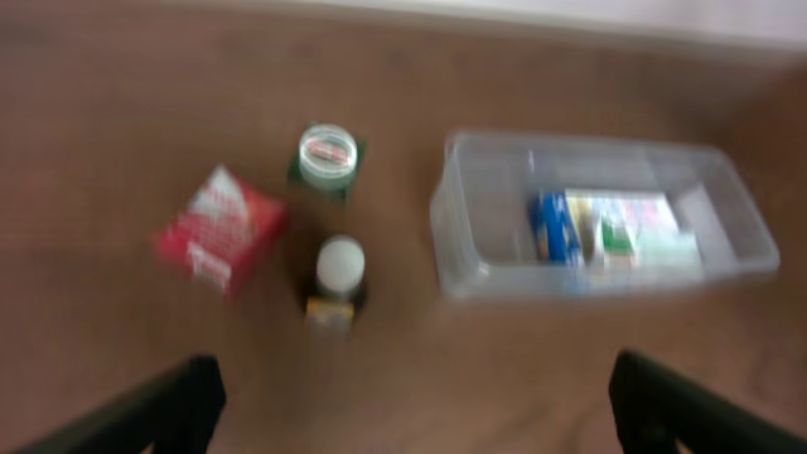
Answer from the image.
Because of the red box near 220,237, which side of the frame is the risky lane, right or left?

left

If the red box near 220,237 were pushed a little toward the right edge of the frame, would it get farther from the centre?

no

